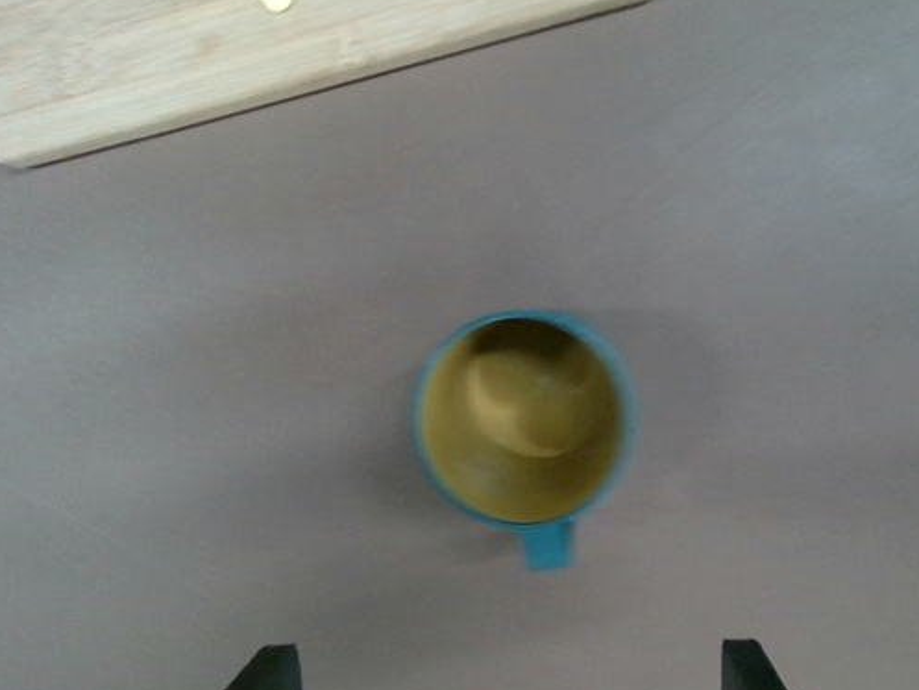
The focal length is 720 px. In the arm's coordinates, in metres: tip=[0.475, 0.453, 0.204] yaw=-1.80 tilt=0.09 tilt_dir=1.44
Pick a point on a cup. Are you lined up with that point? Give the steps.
Cup: at (524, 417)
Going straight down, the gripper lands at: (554, 514)
Gap right in the image ≈ -0.022 m
Gap up in the image ≈ 0.024 m
Image right, in the arm's axes = (cos(yaw), sin(yaw)) = (cos(-1.80), sin(-1.80)) = (-0.227, -0.974)
Image up, in the arm's axes = (-sin(yaw), cos(yaw)) = (0.974, -0.227)
Move = gap right × image right + gap up × image up = -0.022 × (-0.227, -0.974) + 0.024 × (0.974, -0.227) = (0.028, 0.016) m
Target = tip + move = (0.475, 0.453) + (0.028, 0.016) = (0.503, 0.469) m
Distance to move = √(0.028² + 0.016²) = 0.032 m
Lined up (within 0.02 m)? 0.032 ≥ 0.02, so no
